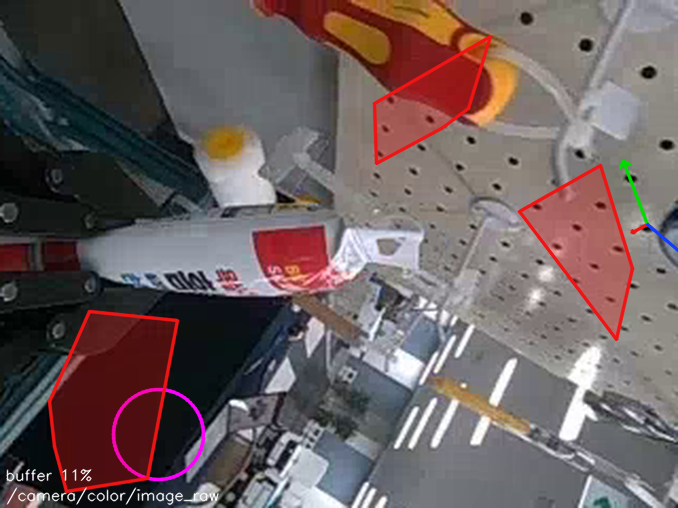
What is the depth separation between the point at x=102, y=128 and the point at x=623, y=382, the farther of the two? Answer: Roughly 174mm.
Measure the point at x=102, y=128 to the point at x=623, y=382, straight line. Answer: Roughly 480mm.
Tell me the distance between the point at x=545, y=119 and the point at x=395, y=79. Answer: Roughly 129mm.
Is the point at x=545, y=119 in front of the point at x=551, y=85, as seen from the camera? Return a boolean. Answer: False
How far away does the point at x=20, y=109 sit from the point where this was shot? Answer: Roughly 269mm.
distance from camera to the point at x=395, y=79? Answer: Roughly 152mm.
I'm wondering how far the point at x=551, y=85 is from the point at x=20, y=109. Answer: Roughly 282mm.
